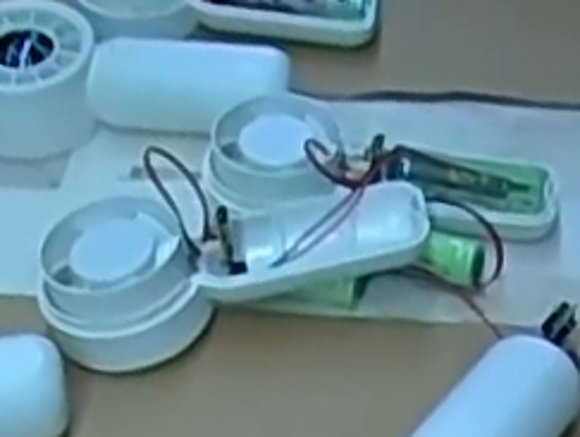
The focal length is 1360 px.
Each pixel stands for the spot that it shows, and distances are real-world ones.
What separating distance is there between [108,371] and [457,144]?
0.151 metres

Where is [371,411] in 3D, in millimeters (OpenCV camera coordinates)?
(23, 55, 383)

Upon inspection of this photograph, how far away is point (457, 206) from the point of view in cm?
41.3

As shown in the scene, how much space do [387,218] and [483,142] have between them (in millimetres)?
73

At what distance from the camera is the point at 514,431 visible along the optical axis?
340 millimetres

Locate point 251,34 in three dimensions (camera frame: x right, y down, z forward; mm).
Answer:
(-14, -67, 502)

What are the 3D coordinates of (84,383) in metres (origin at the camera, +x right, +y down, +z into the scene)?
(-0.058, 0.047, 0.389)

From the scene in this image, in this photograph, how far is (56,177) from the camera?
46.3 cm

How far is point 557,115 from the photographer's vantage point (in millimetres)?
471

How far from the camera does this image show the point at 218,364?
0.397 metres

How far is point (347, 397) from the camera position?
389mm

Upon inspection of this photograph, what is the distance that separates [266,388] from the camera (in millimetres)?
391

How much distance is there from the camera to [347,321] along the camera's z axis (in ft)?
1.342

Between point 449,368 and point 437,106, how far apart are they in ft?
0.396

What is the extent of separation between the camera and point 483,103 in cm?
47.5

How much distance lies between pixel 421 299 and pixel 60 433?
0.112 metres

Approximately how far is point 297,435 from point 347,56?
0.570 feet

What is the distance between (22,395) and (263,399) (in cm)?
6.8
